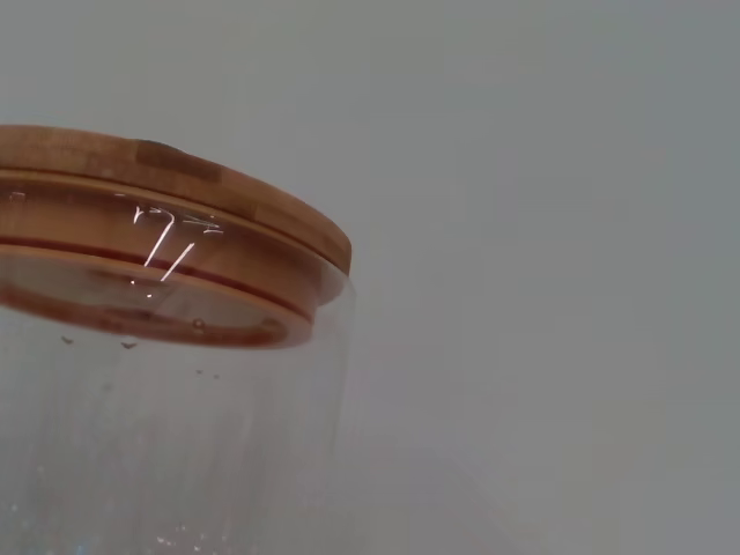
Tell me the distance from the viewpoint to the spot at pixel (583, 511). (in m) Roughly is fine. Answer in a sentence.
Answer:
The distance between the lens and the spot at pixel (583, 511) is 0.36 metres.
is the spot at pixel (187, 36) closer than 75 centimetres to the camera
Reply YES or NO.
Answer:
YES
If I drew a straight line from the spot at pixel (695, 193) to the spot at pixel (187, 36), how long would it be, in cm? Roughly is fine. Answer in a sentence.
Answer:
The actual distance between the spot at pixel (695, 193) and the spot at pixel (187, 36) is close to 31 centimetres.
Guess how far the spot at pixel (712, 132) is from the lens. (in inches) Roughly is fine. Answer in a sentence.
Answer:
In this image, the depth of the spot at pixel (712, 132) is roughly 16 inches.
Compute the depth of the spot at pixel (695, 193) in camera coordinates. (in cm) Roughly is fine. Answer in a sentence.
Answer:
The camera sees the spot at pixel (695, 193) at a depth of 40 centimetres.
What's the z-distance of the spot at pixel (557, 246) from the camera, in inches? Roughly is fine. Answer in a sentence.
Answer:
In camera coordinates, the spot at pixel (557, 246) has a depth of 16 inches.
